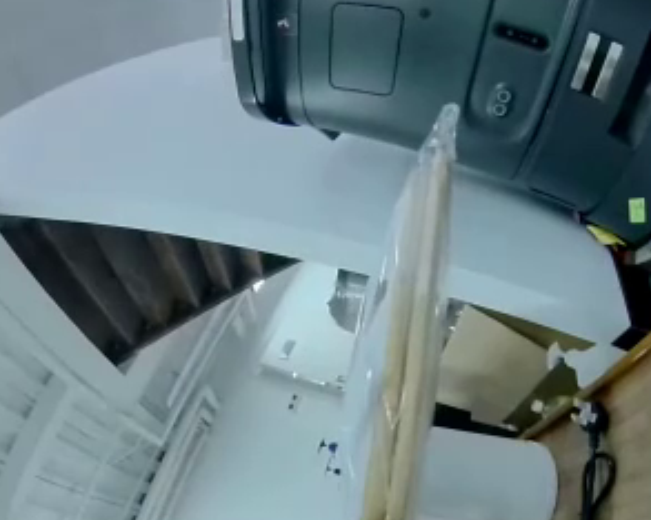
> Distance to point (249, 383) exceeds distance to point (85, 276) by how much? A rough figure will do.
~1.7 m
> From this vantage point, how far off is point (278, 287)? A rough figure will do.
~4.2 m
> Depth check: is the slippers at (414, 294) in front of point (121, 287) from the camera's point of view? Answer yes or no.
yes
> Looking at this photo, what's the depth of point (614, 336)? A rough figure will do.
~0.6 m
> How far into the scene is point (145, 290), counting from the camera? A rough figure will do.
~2.2 m
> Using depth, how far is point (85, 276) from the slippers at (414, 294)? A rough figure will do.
~2.2 m
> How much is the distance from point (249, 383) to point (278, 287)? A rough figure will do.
~1.2 m
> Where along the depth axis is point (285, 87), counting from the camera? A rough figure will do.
~0.7 m
